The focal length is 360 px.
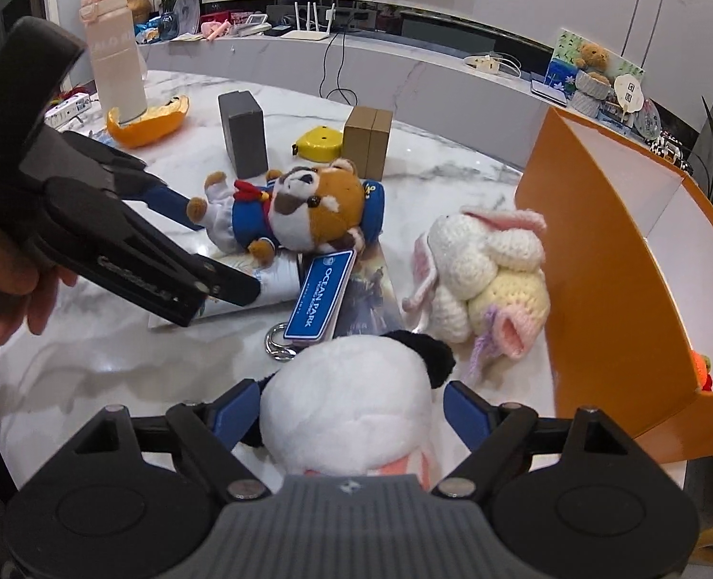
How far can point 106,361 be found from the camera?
20.4 cm

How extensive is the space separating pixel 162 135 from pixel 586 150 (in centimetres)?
50.0

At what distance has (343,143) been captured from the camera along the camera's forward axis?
33.1cm

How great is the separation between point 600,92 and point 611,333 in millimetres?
1358

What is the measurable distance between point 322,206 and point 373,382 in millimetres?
123

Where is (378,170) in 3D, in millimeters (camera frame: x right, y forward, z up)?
(22, 348, 120)

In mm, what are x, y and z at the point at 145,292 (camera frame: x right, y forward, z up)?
(-91, 135, -1)

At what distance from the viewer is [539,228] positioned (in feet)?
0.67

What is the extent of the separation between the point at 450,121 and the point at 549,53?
26.14 inches

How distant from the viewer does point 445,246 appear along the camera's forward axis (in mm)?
244

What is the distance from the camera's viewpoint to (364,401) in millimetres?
124

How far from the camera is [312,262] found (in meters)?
0.23

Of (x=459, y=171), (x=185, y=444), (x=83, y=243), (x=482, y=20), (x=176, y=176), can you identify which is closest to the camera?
(x=185, y=444)

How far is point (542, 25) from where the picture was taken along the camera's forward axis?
100.3 cm

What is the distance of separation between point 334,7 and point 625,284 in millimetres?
1692

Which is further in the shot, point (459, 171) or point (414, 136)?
point (414, 136)

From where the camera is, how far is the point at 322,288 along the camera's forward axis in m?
0.21

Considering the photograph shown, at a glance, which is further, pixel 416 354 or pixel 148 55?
pixel 148 55

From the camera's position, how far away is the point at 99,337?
0.707 ft

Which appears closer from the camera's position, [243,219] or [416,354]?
[416,354]

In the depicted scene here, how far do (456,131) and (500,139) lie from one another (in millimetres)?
181

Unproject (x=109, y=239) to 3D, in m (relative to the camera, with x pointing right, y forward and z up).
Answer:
(-0.095, 0.113, 0.020)

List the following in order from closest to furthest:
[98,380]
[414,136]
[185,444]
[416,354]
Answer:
1. [185,444]
2. [416,354]
3. [98,380]
4. [414,136]
